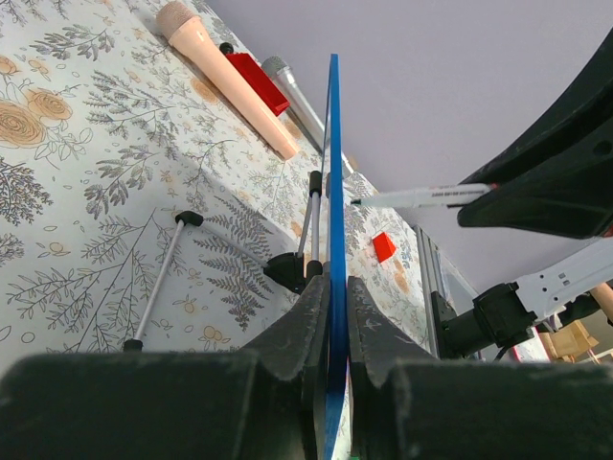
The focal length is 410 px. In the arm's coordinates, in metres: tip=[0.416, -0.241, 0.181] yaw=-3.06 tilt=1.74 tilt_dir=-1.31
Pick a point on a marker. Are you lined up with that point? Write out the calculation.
Marker: pixel (455, 195)
Where the gripper would land, going straight down: (107, 446)
Offset right in the image ≈ 0.053 m
Offset up in the image ≈ 0.086 m
Image right, in the arm's axes = (cos(yaw), sin(yaw)) = (cos(-3.06), sin(-3.06)) = (-0.997, -0.082)
Image up, in the arm's axes = (-sin(yaw), cos(yaw)) = (0.082, -0.997)
Move = offset right × image right + offset up × image up = 0.053 × (-0.997, -0.082) + 0.086 × (0.082, -0.997) = (-0.046, -0.090) m
Goal = tip + move = (0.416, -0.241) + (-0.046, -0.090) = (0.370, -0.331) m
Length of the move = √((-0.046)² + (-0.090)²) = 0.101 m
Lined up (within 0.02 m)? 0.101 ≥ 0.02, so no
